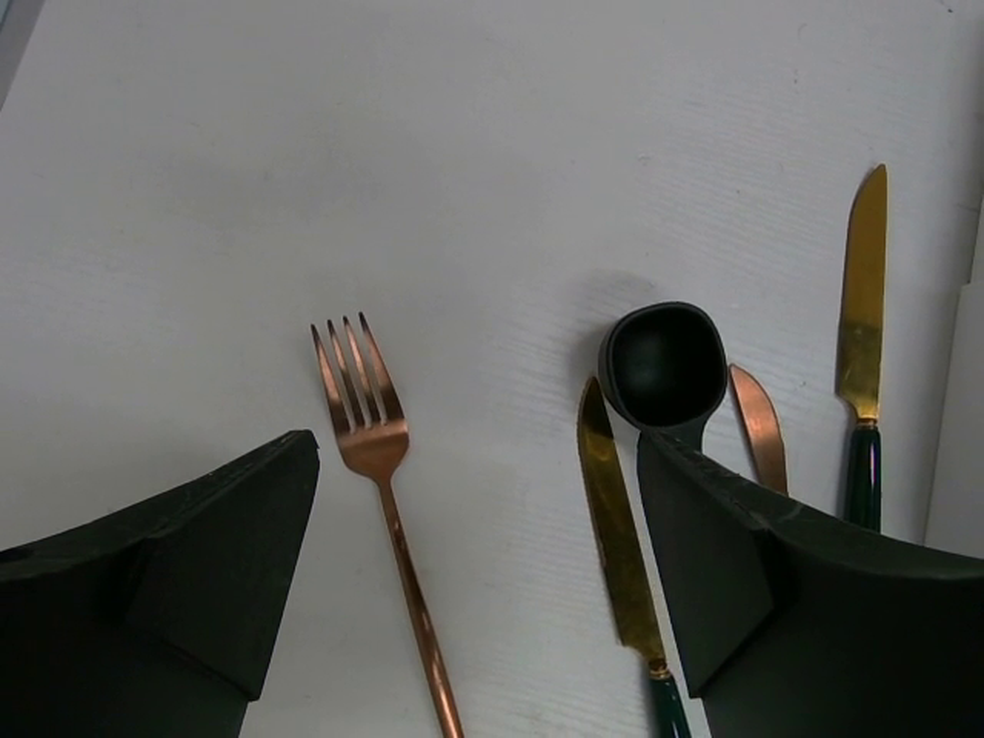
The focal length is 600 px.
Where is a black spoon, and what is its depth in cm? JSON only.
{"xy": [664, 365], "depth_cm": 23.1}
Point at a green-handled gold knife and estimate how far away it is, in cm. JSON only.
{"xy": [864, 340], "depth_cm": 25.2}
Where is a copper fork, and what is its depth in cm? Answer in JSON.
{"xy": [377, 463], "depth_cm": 22.7}
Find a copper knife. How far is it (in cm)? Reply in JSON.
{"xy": [757, 432], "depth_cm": 24.5}
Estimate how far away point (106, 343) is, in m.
0.225
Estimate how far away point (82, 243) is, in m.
0.228
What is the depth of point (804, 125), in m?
0.263
